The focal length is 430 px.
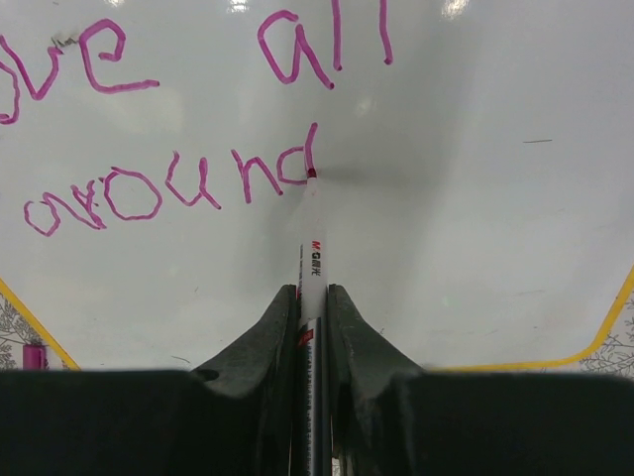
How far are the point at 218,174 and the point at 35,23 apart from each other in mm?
81

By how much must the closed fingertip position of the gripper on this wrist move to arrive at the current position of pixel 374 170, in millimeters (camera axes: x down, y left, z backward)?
(-49, -26, -32)

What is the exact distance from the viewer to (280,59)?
0.152m

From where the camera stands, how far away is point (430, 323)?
24.9cm

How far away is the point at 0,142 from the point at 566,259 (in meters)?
0.265

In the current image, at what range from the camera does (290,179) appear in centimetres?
18.5

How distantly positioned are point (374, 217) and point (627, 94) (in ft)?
0.348

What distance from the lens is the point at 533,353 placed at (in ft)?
0.881

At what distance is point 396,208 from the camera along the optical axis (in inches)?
7.64

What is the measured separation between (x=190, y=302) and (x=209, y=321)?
18 mm

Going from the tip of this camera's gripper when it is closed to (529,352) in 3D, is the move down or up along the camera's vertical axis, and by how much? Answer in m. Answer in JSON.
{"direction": "down", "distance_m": 0.052}

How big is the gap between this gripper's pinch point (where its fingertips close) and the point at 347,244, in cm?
6.5

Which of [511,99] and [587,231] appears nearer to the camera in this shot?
[511,99]

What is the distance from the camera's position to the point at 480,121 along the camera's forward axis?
0.166 meters

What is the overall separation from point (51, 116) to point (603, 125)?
8.57 inches

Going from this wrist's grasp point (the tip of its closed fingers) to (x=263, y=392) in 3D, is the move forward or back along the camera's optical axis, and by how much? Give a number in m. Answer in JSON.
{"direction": "back", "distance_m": 0.088}

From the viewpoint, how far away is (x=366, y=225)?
0.659ft

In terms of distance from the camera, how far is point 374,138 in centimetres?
17.1

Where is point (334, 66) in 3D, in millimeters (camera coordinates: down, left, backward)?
(-61, -6, -153)

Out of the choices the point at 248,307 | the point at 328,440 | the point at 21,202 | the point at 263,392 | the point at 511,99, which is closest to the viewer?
the point at 263,392

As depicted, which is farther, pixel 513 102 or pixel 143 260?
pixel 143 260

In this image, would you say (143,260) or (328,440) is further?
(143,260)

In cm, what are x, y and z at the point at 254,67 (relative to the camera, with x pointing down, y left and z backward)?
(-6.1, 2.3, -15.5)

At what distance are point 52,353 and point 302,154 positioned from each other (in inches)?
11.29

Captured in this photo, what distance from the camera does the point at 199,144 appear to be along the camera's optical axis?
17.6 cm

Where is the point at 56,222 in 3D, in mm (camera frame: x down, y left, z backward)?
(-7, 126, -205)

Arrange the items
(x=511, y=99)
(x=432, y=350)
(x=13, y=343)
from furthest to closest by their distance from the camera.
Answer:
(x=13, y=343)
(x=432, y=350)
(x=511, y=99)
